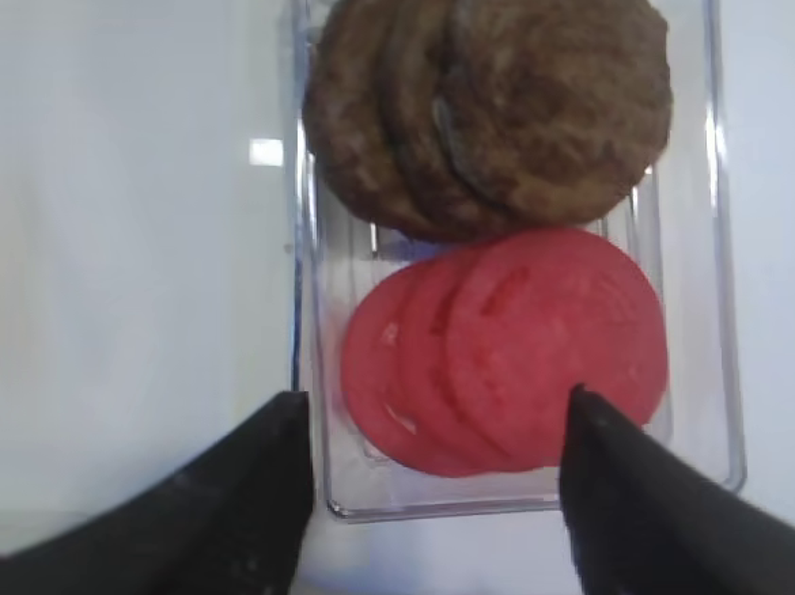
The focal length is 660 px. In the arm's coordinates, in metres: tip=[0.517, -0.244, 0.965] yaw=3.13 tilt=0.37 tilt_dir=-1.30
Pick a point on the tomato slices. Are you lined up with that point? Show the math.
Tomato slices: pixel (508, 348)
Spot straight below the gripper: (469, 395)
Error right in the image ~ 0.013 m
Error up in the image ~ 0.016 m
Image right, in the arm's axes = (cos(yaw), sin(yaw)) = (cos(3.13), sin(3.13)) = (-1.000, 0.012)
Image up, in the arm's axes = (-sin(yaw), cos(yaw)) = (-0.012, -1.000)
Move = error right * image right + error up * image up = 0.013 * (-1.000, 0.012) + 0.016 * (-0.012, -1.000) = (-0.013, -0.016) m
New position = tip + move = (0.517, -0.244) + (-0.013, -0.016) = (0.504, -0.260) m
Length of the move = sqrt((-0.013)**2 + (-0.016)**2) = 0.021 m
Lined up (within 0.02 m)? 0.021 >= 0.02, so no
